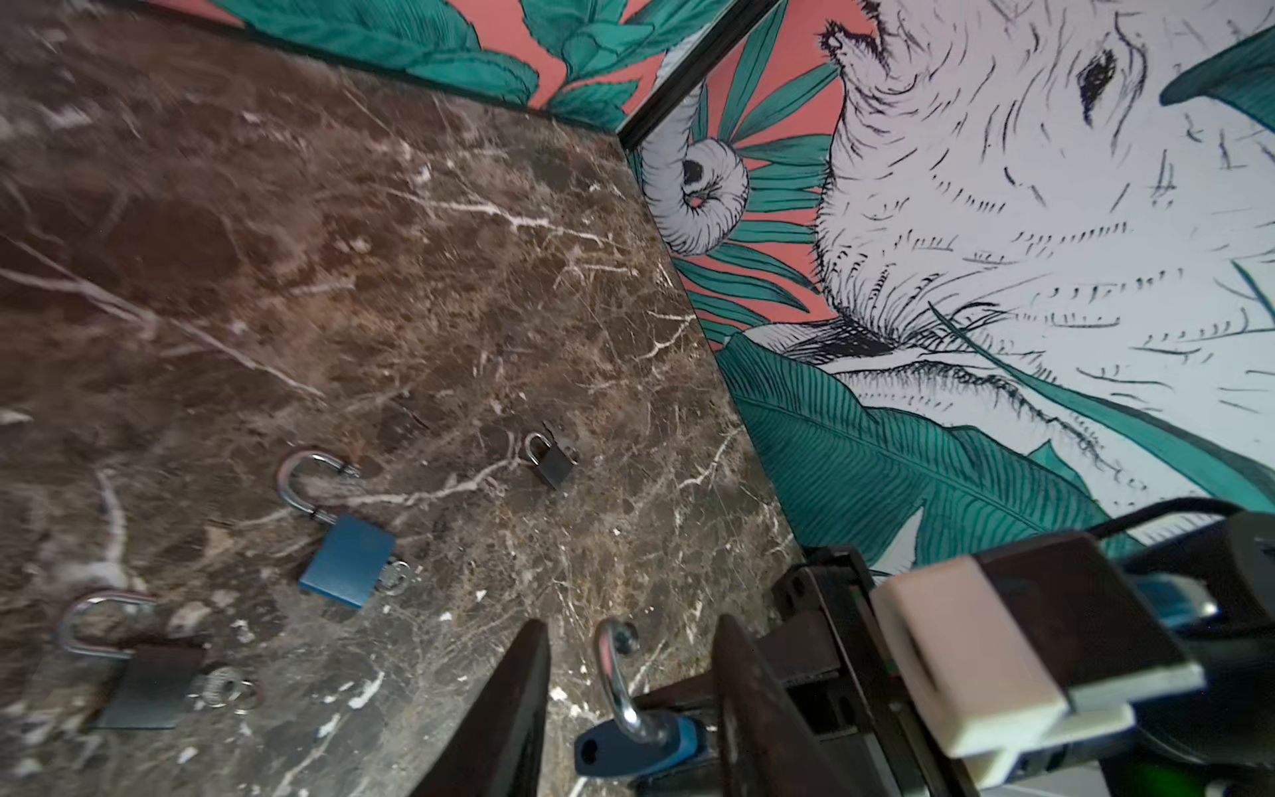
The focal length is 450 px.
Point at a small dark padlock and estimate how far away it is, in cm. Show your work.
Location: (551, 463)
Edges: (528, 434), (565, 480)
Span in pixels = sqrt((565 - 528)^2 + (480 - 434)^2) = 59 px
Real span: about 5.2 cm
Depth = focal length * real span / span in pixels = 450 * 5.2 / 59 = 39.7 cm
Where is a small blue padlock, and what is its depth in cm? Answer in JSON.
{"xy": [352, 568], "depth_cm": 27.8}
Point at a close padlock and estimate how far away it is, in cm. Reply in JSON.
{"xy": [161, 679], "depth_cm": 21.4}
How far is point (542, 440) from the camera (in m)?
0.42
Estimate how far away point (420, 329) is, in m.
0.38
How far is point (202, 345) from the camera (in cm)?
27.6
